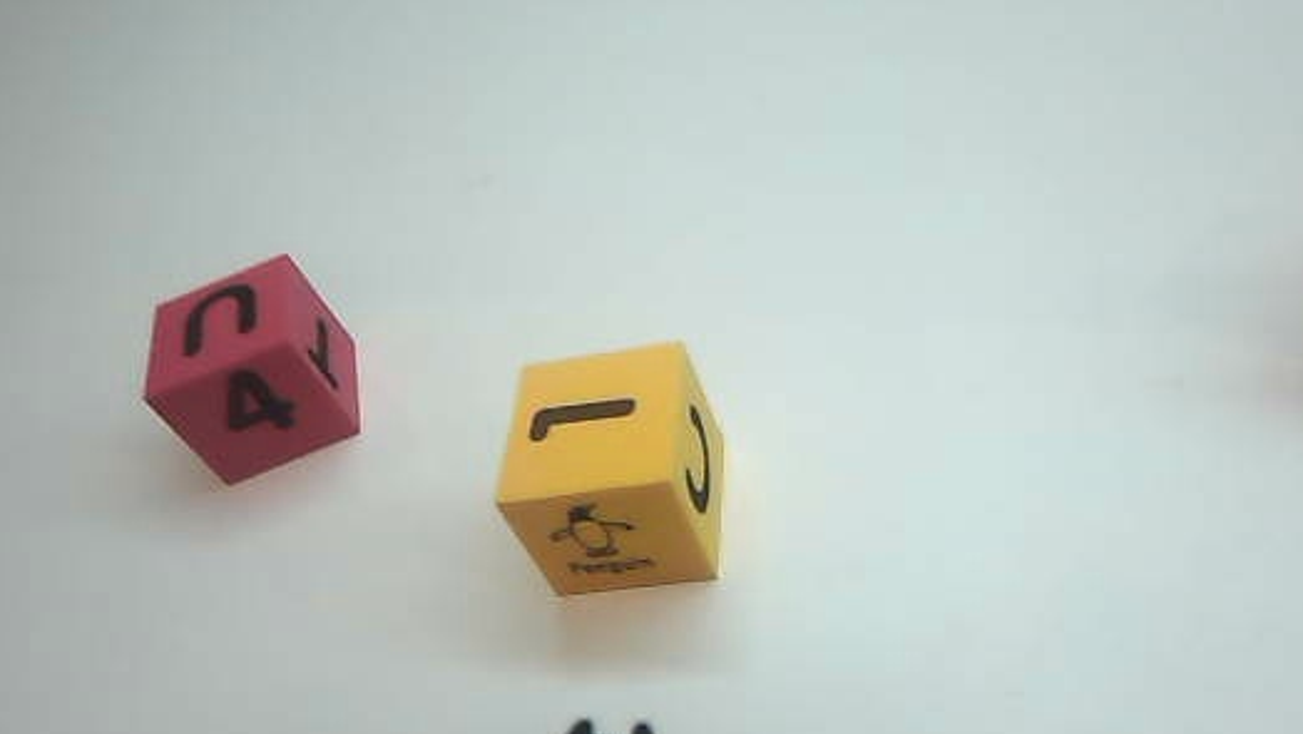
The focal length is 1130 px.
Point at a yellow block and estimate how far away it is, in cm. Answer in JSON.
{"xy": [612, 469], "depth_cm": 30.2}
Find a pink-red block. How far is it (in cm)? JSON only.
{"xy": [254, 367], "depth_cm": 37.8}
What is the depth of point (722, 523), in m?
0.342
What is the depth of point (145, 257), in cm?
53.1
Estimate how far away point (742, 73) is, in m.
0.509
